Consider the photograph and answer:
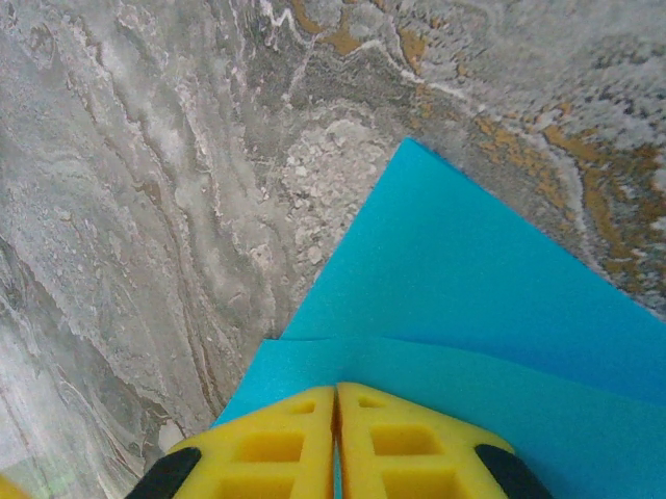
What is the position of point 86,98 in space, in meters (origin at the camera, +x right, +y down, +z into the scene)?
(-0.088, -0.054, 0.142)

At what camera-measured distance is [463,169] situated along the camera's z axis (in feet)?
0.231

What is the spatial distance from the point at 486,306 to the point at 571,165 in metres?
0.025

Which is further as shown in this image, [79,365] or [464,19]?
[79,365]

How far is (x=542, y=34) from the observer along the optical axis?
0.197 feet

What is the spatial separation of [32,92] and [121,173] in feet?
0.240

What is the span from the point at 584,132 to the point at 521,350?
35 millimetres

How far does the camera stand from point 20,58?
169mm

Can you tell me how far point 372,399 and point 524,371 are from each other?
0.030 meters

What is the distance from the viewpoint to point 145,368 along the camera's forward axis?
150mm

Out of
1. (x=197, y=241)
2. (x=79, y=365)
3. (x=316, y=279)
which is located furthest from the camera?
(x=79, y=365)

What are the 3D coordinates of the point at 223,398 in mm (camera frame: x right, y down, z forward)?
(-34, 45, 123)

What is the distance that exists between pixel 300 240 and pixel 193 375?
0.222 ft

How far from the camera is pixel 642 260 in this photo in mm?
58

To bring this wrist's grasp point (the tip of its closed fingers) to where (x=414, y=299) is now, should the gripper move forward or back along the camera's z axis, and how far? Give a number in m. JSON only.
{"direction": "back", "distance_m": 0.017}

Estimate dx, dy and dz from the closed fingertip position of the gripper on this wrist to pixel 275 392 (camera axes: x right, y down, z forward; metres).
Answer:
(-0.016, 0.001, 0.011)

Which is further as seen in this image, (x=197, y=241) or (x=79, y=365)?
(x=79, y=365)

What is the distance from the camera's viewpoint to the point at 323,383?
0.310ft

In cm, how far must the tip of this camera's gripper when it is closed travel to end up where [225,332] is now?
4.2

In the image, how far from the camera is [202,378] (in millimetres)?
128

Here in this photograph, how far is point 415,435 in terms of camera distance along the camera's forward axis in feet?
0.234

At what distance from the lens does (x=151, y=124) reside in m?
0.122

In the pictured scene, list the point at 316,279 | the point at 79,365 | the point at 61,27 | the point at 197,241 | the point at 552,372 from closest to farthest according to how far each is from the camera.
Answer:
the point at 552,372, the point at 316,279, the point at 197,241, the point at 61,27, the point at 79,365

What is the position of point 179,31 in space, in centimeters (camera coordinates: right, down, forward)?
(-4.1, -5.8, 10.8)

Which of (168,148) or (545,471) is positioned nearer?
(545,471)

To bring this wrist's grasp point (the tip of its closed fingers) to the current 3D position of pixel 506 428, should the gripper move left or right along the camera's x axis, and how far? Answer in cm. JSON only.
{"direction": "right", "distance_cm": 2.8}

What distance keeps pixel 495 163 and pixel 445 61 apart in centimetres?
2.0
